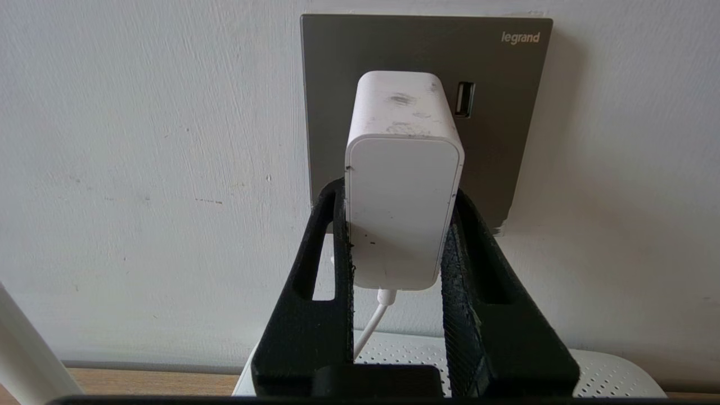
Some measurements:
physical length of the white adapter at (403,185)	7.4 centimetres
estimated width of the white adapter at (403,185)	3.1 centimetres
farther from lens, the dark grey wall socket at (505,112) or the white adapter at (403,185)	the dark grey wall socket
